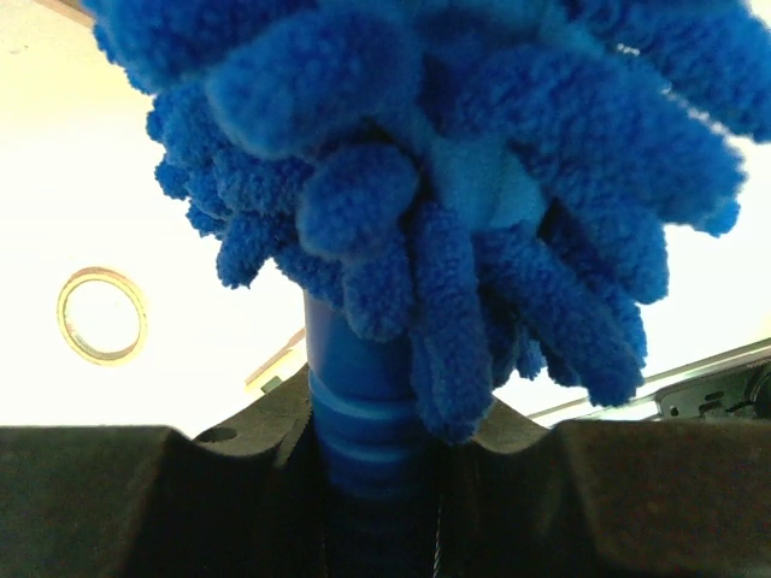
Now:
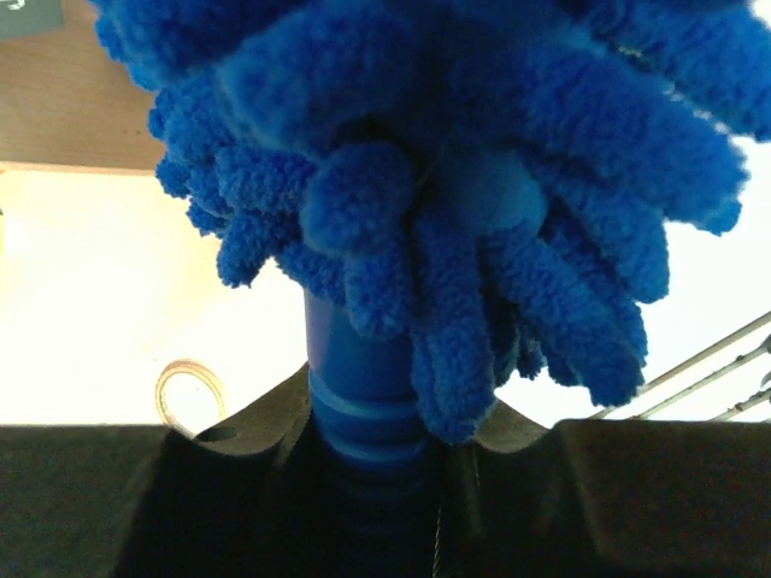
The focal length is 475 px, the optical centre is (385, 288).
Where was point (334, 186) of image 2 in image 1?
moved
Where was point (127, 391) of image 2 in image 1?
[17, 283]
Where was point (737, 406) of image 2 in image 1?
hidden
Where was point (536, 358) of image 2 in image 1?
on the gripper
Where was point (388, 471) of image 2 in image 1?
moved
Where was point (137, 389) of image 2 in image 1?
[34, 284]
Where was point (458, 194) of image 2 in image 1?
moved
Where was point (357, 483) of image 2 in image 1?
moved
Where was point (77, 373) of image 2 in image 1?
out of view
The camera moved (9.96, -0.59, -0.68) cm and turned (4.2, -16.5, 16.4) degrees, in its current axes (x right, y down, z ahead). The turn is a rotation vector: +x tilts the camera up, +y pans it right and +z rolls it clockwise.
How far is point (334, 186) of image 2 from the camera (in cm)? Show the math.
Match in image 1: it moved, so can't triangulate
Depth by eye ~ 5.4 cm
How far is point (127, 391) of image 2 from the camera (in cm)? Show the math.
Match in image 1: (17, 283)
Lens distortion: small
Without the rotation = (17, 283) rotated by (-4.2, 16.5, -16.4) degrees = (212, 387)
Parallax in x = 212 - 127 = 85 px
Pixels from centre = 212 - 385 = -173 px
Depth = (focal length * move right - pixels from centre * move ahead) / parallax = (475 * 9.96 - (-173) * (-0.68)) / 85 = (4731 - 117.64) / 85 = 4613.36 / 85 = 54.3 cm
